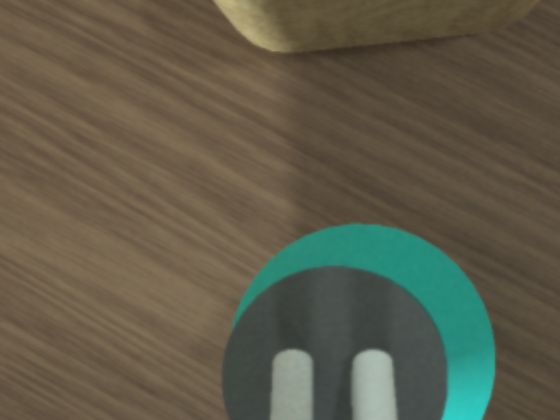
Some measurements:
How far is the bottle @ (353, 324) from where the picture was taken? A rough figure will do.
~13 cm.
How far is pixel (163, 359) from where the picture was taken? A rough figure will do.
~27 cm.
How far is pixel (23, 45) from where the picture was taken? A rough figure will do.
~28 cm.
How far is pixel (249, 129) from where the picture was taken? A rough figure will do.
~27 cm.
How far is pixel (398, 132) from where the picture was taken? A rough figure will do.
~26 cm.
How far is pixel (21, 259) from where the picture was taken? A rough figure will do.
~28 cm.
